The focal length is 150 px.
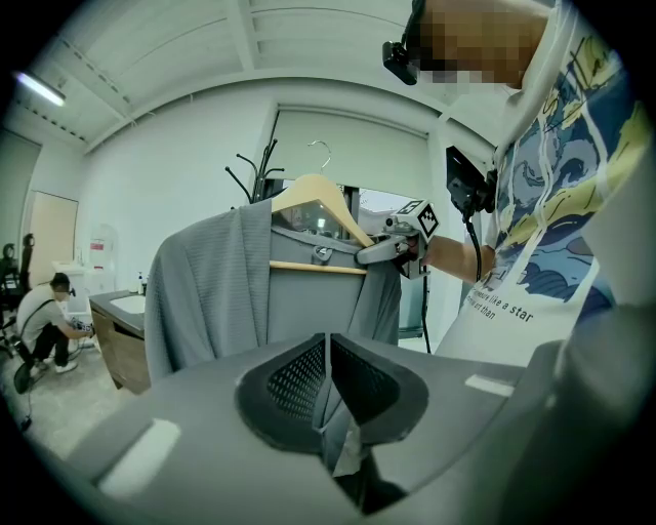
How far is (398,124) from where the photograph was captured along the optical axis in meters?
1.189

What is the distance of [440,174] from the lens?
3.755ft

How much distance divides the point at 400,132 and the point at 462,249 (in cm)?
161.5

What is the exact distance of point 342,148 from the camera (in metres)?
1.168

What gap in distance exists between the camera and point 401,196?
1298 millimetres

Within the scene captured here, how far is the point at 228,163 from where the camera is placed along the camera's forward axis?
91.2 centimetres

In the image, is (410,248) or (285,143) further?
(285,143)

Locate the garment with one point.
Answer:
(236, 292)

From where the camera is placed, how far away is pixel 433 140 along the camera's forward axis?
1.171m

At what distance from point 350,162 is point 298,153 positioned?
17.27 inches

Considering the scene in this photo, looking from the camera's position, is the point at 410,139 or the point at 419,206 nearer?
the point at 419,206

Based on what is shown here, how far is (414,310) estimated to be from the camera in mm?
1502

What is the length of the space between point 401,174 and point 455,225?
64.8cm

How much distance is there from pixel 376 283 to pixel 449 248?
208 mm

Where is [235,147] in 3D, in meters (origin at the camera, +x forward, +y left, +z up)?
(0.914, 0.707, 0.868)

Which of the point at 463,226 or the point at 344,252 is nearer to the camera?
the point at 344,252

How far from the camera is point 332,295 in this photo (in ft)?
0.882

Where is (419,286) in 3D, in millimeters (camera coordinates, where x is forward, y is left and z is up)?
(1500, -972, -272)
